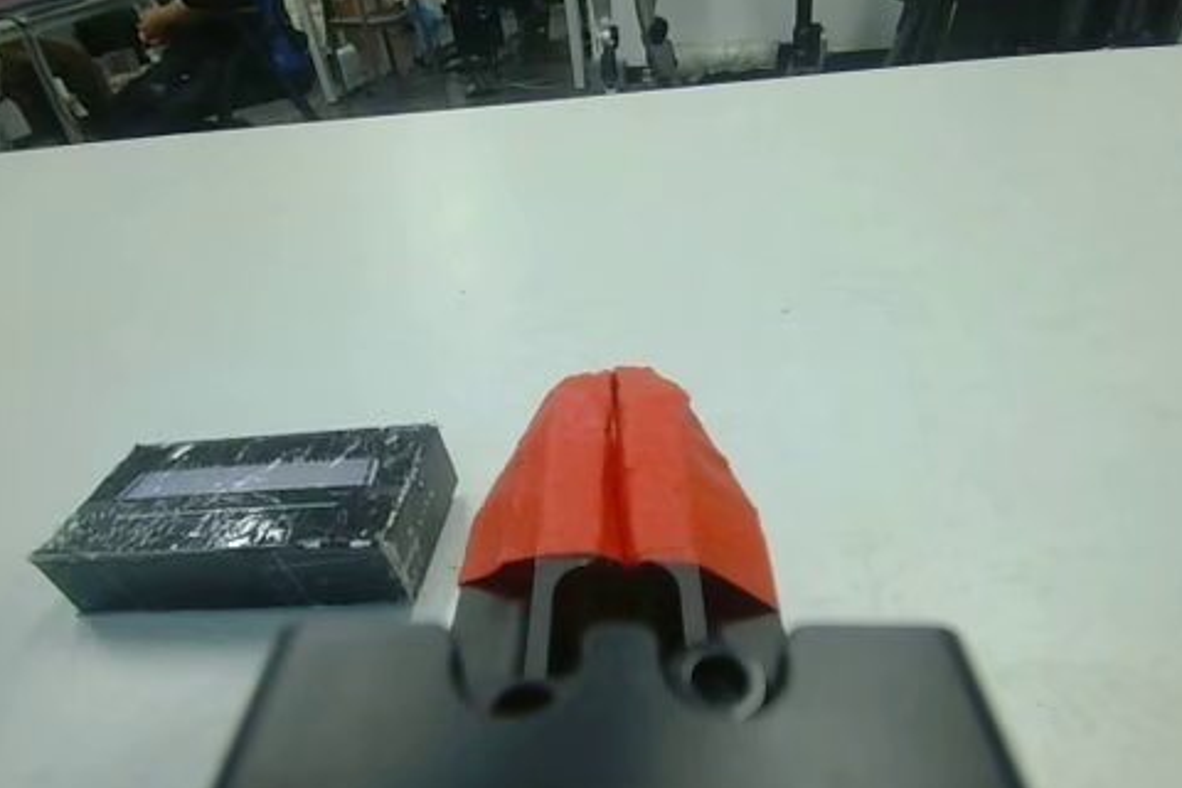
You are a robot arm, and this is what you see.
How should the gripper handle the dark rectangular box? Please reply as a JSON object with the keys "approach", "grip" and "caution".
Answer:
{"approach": "Open the fingers and align them with two opposite sides of the box.", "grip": "Close gently and evenly on those sides.", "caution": "Avoid crushing the box or tearing its shiny wrapping."}
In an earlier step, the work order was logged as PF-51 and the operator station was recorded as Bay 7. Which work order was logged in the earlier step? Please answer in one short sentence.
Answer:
The work order logged was PF-51.
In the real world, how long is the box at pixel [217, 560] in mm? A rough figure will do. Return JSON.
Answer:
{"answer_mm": 118}
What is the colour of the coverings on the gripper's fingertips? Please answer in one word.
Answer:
Orange
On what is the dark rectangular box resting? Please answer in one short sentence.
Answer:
The box is resting on a white table.
